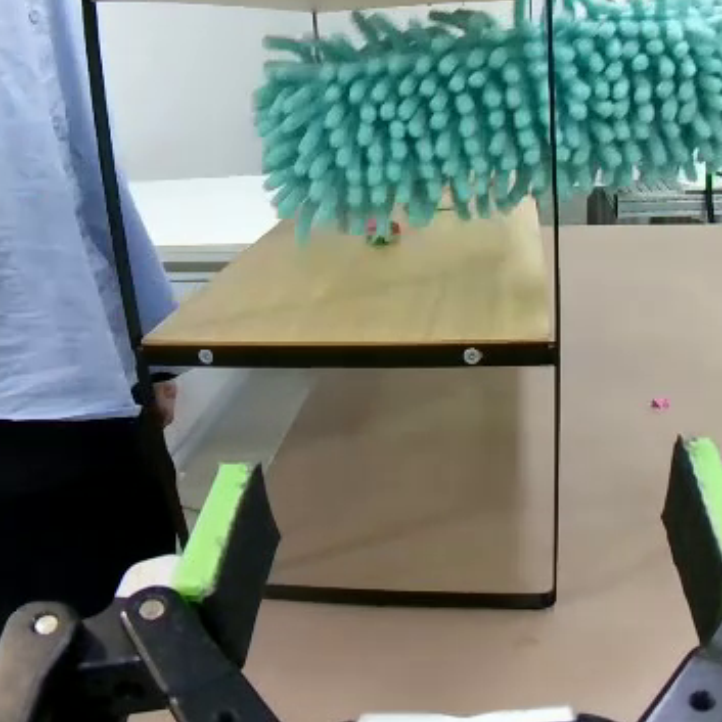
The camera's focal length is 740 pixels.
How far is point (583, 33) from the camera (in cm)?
29.5
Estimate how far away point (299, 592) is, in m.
0.388
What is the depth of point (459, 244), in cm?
46.8
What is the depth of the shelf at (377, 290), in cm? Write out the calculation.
Physical span ≈ 20.0 cm
Opposite edges: (186, 301), (552, 281)
Span in the image = sqrt((552 - 186)^2 + (301 - 281)^2) = 367 px
Depth = focal length * physical span / span in the image = 740 * 20.0 / 367 = 40.3 cm
